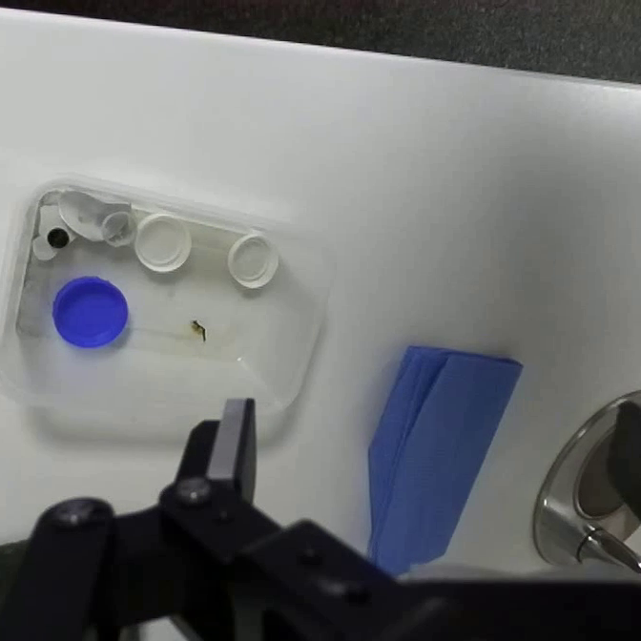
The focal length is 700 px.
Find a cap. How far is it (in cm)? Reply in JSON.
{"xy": [91, 312], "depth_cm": 38.3}
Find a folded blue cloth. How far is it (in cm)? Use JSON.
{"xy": [440, 458], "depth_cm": 54.3}
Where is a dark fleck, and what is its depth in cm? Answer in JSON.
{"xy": [198, 330], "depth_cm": 42.4}
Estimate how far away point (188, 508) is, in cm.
11.2
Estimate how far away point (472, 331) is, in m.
0.529
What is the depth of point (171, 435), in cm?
44.2
